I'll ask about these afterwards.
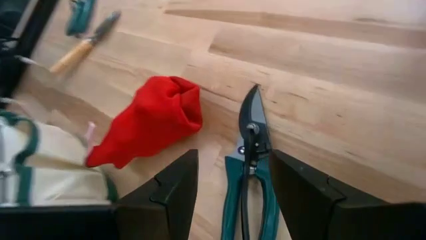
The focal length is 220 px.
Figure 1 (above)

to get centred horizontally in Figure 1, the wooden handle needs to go right.
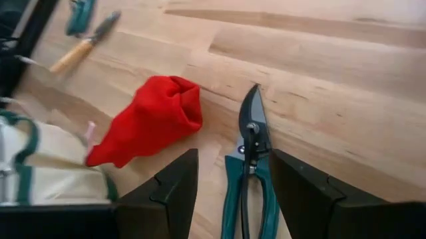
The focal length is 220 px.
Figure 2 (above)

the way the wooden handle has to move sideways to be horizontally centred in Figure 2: right.
